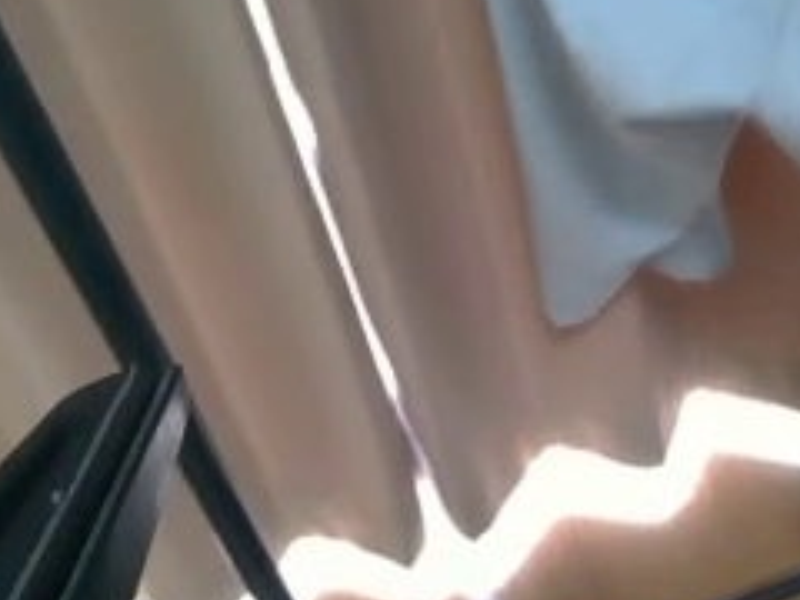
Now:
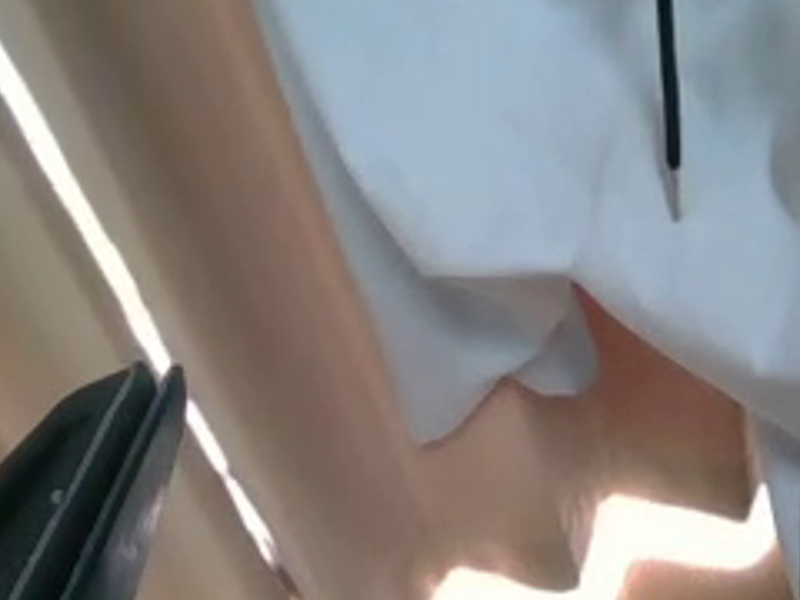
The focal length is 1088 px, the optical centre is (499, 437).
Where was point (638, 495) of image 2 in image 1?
[723, 389]
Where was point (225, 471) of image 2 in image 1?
[369, 330]
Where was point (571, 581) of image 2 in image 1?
[658, 461]
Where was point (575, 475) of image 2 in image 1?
[666, 368]
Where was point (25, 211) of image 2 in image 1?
[238, 59]
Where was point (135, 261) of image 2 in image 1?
[321, 112]
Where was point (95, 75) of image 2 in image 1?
out of view
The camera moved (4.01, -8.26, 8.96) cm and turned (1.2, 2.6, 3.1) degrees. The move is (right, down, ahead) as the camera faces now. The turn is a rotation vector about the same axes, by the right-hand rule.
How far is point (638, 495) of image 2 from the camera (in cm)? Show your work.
Match in image 1: (723, 389)
Lens distortion: small
With the camera's turn undone = (723, 389) rotated by (-1.2, -2.6, -3.1) degrees = (670, 402)
Shift in y = 402 − 495 = -93 px
Pixels from centre = 402 − 437 = -35 px
Depth = (focal length × move down − pixels from centre × move ahead) ÷ shift = (1088 × (-8.26) − (-35) × 8.96) ÷ (-93) = (-8986.88 − (-313.6)) ÷ (-93) = -8673.28 ÷ (-93) = 93.3 cm
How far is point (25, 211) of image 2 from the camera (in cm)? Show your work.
Match in image 1: (238, 59)
Lens distortion: small
With the camera's turn undone = (238, 59) rotated by (-1.2, -2.6, -3.1) degrees = (168, 96)
Shift in x = 168 − 25 = 143 px
Pixels from centre = 168 − 499 = -331 px
Depth = (focal length × move right − pixels from centre × move ahead) ÷ shift = (1088 × 4.01 − (-331) × 8.96) ÷ 143 = (4362.88 − (-2965.76)) ÷ 143 = 7328.64 ÷ 143 = 51.2 cm
